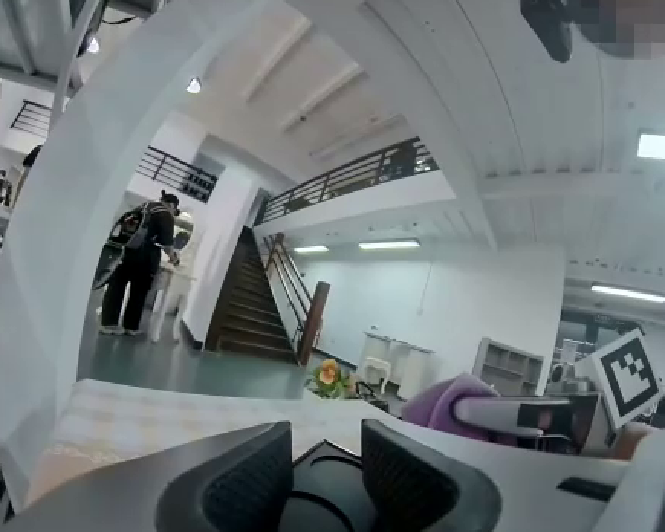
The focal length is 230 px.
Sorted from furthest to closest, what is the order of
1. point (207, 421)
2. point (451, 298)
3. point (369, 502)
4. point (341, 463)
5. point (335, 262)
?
point (335, 262)
point (451, 298)
point (207, 421)
point (341, 463)
point (369, 502)

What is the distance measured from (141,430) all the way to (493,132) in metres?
2.565

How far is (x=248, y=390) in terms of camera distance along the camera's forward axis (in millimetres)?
1663

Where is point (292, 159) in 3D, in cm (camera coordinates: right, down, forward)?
(-104.6, -288.8, 609.8)

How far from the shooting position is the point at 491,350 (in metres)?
1.983

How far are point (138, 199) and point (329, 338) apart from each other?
5.056m

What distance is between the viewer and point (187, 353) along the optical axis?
2.024m

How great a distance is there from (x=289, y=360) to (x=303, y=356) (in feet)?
0.711

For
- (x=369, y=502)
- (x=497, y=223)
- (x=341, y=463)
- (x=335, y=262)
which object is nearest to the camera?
(x=369, y=502)

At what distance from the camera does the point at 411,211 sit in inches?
114.16

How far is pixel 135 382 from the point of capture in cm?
113.5

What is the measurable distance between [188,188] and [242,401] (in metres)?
5.941

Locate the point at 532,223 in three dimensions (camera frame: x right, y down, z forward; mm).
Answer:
(2458, -616, 2393)

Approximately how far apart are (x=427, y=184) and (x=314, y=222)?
2.118 metres

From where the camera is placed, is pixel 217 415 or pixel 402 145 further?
pixel 402 145

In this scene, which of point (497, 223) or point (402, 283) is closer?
point (497, 223)

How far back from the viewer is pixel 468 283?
3051 mm

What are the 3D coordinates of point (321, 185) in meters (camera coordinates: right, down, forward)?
(-0.226, -1.743, 4.994)

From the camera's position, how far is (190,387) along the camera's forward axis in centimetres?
137.6

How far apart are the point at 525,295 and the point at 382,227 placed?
7.883ft

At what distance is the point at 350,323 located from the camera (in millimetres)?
4119

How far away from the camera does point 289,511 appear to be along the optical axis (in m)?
0.120

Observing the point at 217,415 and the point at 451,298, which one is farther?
the point at 451,298
